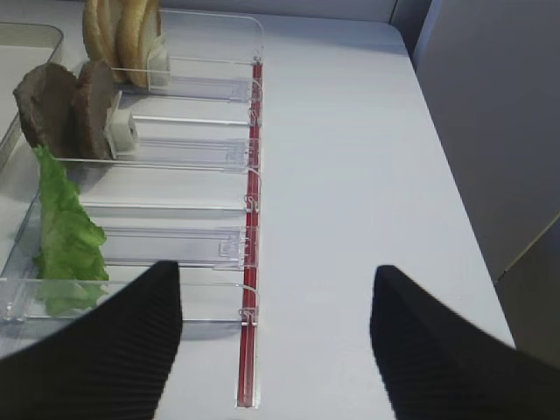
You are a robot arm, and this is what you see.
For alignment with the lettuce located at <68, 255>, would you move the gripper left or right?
left

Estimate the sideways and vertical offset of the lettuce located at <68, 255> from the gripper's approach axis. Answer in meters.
left: 0.137, down: 0.070

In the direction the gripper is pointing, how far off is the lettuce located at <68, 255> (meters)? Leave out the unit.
0.141

